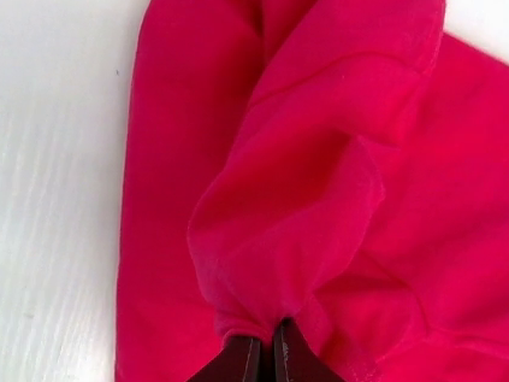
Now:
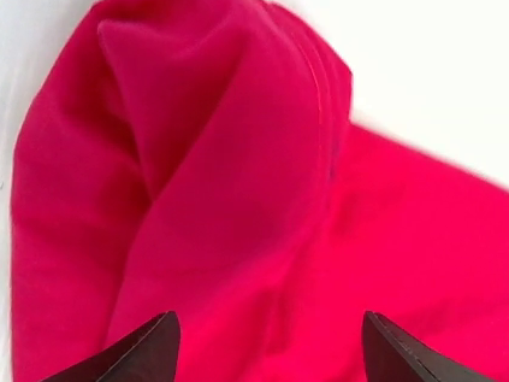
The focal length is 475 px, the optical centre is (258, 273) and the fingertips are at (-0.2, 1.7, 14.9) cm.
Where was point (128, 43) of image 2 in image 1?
out of view
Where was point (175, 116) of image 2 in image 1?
out of view
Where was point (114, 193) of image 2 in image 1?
[234, 65]
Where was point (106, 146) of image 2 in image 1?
[232, 17]
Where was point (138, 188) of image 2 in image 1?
[254, 57]
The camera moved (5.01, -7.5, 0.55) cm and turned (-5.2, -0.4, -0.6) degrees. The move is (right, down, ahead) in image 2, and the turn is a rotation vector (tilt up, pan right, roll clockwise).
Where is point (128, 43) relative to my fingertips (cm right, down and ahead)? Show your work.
Match in image 1: out of view, so can't triangulate
Depth by eye ≈ 15.7 cm
Right of the camera = (x - centre x) * depth / focal length = (128 - 258) * 15.7 / 475 = -4.3 cm
Down from the camera = (y - centre y) * depth / focal length = (43 - 273) * 15.7 / 475 = -7.6 cm
From the fingertips = (right, down, depth) - fingertips = (-4.3, -7.6, 15.7) - (-0.2, 1.7, 14.9) = (-4.1, -9.3, 0.8) cm
Is that point where the fingertips would close? no
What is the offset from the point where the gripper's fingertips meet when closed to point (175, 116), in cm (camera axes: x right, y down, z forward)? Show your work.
Match in image 1: out of view, so can't triangulate
Depth by eye ≈ 16.6 cm
Right of the camera = (x - centre x) * depth / focal length = (175 - 258) * 16.6 / 475 = -2.9 cm
Down from the camera = (y - centre y) * depth / focal length = (116 - 273) * 16.6 / 475 = -5.5 cm
From the fingertips = (right, down, depth) - fingertips = (-2.9, -5.5, 16.6) - (-0.2, 1.7, 14.9) = (-2.7, -7.2, 1.7) cm
Is that point where the fingertips would close? no
